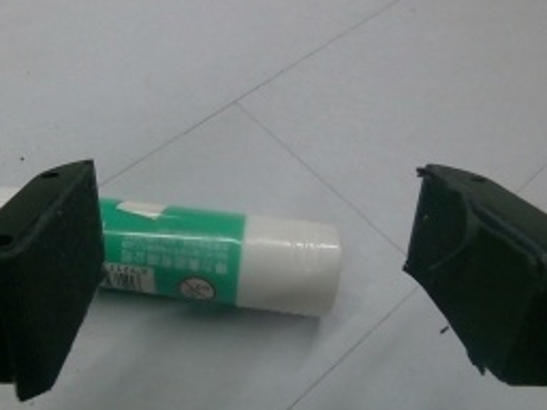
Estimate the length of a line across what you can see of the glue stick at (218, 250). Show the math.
Physical size ≈ 2.4 cm
Opposite edges: (212, 299), (223, 212)
Apparent size = √((223 − 212)² + (299 − 212)²) = 88 px
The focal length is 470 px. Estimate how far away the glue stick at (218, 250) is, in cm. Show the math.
Depth = focal length × physical size / apparent size = 470 × 2.4 / 88 = 12.8 cm
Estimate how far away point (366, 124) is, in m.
0.17
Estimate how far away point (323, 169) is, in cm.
16.3
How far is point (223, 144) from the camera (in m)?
0.17
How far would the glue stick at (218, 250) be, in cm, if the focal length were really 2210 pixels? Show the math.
Depth = focal length × physical size / apparent size = 2210 × 2.4 / 88 = 60.3 cm
